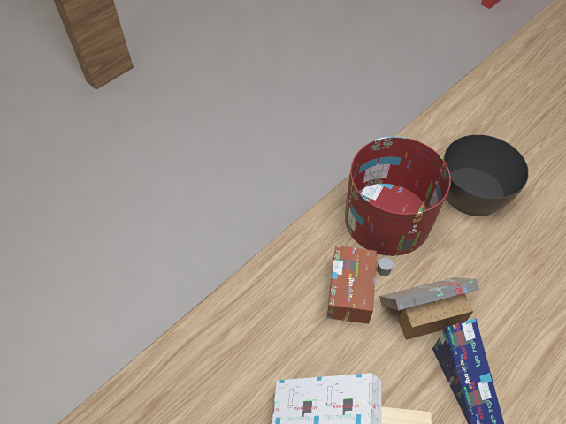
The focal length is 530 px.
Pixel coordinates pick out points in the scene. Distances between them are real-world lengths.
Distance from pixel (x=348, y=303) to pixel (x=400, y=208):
24cm
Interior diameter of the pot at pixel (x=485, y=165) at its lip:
14cm
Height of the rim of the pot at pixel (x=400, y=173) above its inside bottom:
12cm
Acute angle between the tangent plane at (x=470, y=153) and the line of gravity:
14 deg
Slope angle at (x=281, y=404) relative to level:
30 deg
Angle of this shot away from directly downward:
35 deg
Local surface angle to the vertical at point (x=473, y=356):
58 deg
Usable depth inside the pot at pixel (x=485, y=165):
7cm
